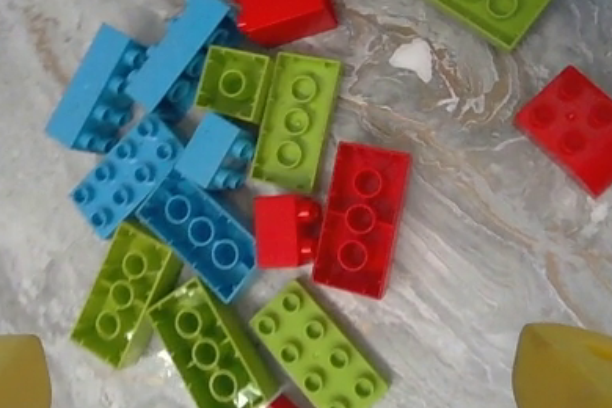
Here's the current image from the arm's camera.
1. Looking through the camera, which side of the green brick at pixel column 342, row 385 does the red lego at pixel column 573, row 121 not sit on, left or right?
Left
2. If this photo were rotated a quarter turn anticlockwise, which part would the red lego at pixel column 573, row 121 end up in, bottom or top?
Top
